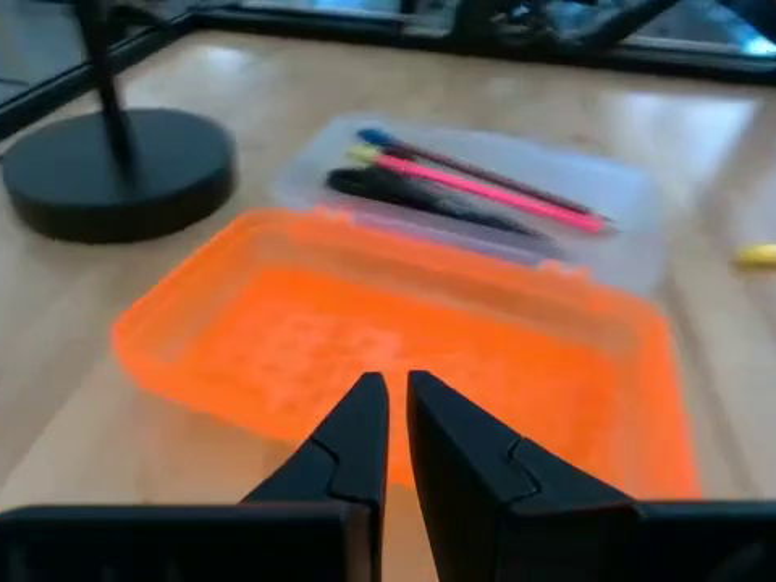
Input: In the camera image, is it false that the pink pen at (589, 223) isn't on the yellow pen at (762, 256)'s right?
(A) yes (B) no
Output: B
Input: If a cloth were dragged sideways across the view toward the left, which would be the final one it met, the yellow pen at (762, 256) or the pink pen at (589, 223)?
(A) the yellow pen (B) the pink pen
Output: B
